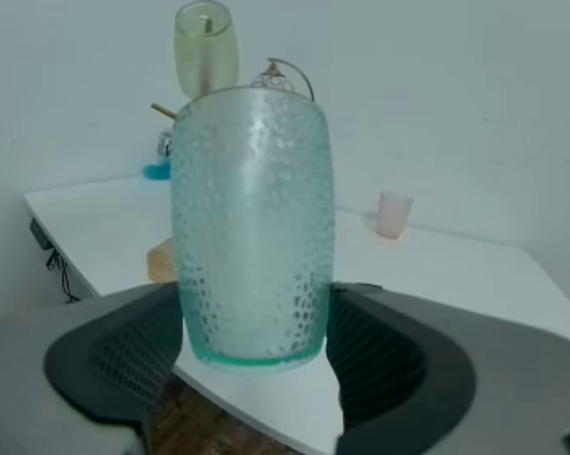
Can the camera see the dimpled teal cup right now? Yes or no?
Yes
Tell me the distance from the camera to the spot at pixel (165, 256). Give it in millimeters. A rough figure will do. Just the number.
370
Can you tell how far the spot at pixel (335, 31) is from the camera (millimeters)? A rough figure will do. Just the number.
557
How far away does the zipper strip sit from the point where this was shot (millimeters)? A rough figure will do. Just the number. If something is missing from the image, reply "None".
None
